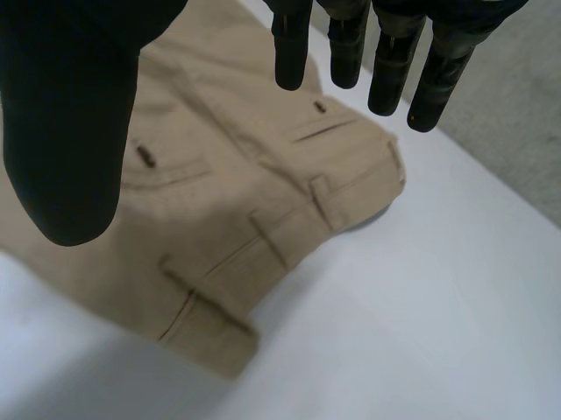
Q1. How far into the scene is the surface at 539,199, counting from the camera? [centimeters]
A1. The surface at 539,199 sits about 64.9 centimeters away.

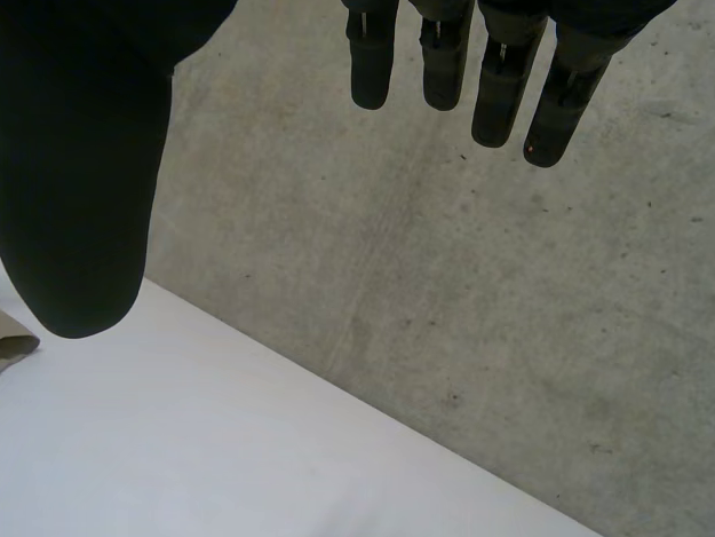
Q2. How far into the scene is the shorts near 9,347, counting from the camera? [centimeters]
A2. The shorts near 9,347 sits about 55.4 centimeters away.

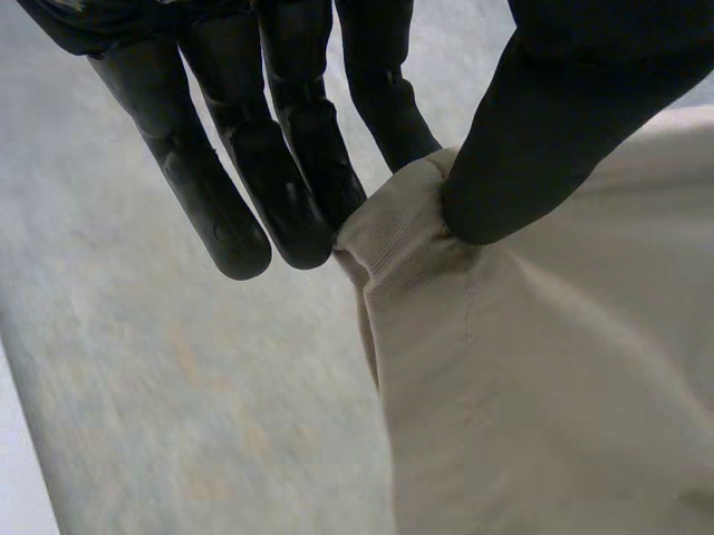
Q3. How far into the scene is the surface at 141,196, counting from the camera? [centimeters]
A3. The surface at 141,196 sits about 70.9 centimeters away.

